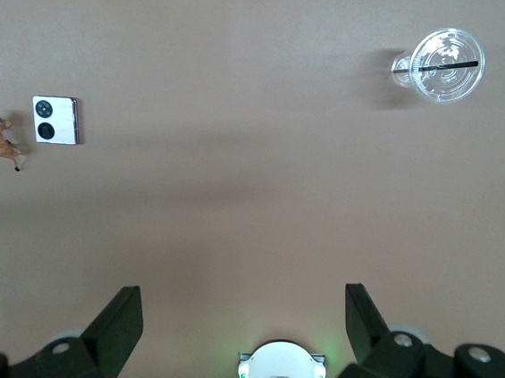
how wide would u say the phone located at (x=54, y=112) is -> 8.1 centimetres
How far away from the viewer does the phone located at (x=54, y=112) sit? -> 62.2 centimetres
